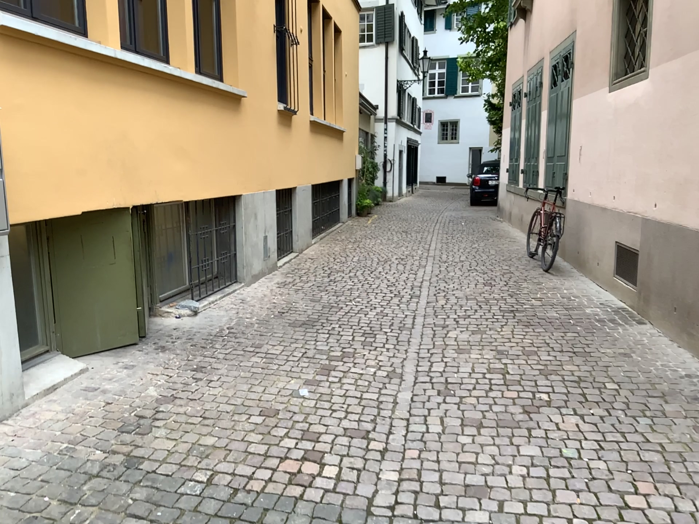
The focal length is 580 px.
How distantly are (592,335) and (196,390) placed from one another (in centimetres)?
316

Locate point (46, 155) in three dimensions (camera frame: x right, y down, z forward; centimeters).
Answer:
(-173, -62, 339)

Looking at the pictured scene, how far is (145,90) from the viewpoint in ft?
14.4

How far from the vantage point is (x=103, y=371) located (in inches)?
151

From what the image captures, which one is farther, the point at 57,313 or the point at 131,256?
the point at 131,256

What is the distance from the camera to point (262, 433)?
10.2 feet

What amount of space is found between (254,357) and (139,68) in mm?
2289

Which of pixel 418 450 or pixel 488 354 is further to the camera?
pixel 488 354

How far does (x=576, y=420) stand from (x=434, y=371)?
1057mm

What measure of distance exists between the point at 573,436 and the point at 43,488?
254cm

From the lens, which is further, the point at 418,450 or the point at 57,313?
the point at 57,313

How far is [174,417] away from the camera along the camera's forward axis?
324 cm

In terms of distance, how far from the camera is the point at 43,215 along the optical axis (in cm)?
338

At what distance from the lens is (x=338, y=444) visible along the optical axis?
3.03 meters

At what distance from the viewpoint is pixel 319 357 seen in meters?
4.32

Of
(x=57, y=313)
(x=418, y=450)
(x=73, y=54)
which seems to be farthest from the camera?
(x=57, y=313)

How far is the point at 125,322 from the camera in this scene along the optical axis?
444 centimetres

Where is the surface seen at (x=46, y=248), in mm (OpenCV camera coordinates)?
(-1959, -92, 3842)

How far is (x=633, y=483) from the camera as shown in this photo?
2609 mm

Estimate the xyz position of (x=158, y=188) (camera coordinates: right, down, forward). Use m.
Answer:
(-1.46, -0.58, 4.61)

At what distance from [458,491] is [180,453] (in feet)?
4.41

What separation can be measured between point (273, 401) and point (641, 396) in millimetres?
2238

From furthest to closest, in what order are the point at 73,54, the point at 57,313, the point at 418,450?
the point at 57,313, the point at 73,54, the point at 418,450
